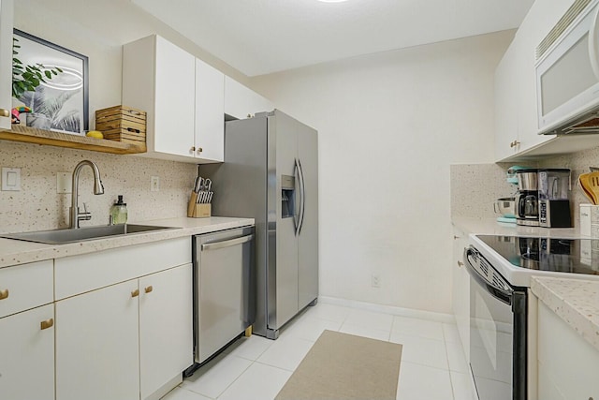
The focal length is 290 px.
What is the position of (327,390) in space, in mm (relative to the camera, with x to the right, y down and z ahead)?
(161, 1105, 1679)

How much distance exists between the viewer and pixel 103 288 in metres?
1.28

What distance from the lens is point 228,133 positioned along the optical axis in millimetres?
2400

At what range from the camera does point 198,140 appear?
2.16 metres

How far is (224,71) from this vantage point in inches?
119

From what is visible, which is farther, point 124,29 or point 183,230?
point 124,29

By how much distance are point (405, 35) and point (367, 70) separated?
0.48m

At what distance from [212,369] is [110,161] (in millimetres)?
1518

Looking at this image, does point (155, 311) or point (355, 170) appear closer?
point (155, 311)

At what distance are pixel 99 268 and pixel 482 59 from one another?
3.11 metres

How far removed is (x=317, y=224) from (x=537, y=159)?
6.22ft

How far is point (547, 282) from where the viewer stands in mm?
788

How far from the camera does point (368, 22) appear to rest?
2271 millimetres

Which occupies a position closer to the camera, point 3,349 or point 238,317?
point 3,349

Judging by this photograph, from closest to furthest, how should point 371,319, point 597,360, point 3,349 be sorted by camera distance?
point 597,360 < point 3,349 < point 371,319

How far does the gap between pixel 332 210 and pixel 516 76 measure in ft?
5.90

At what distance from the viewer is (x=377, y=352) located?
2080 millimetres

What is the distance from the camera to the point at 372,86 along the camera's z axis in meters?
2.84

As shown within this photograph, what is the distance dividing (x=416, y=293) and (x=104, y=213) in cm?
261

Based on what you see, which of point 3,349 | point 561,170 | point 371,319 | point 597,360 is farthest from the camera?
point 371,319

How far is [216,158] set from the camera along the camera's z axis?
2338 mm

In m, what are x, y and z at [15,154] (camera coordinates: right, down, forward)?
(-1.44, -0.23, 1.46)

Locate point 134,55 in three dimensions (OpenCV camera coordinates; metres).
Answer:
(-1.10, -0.96, 1.92)
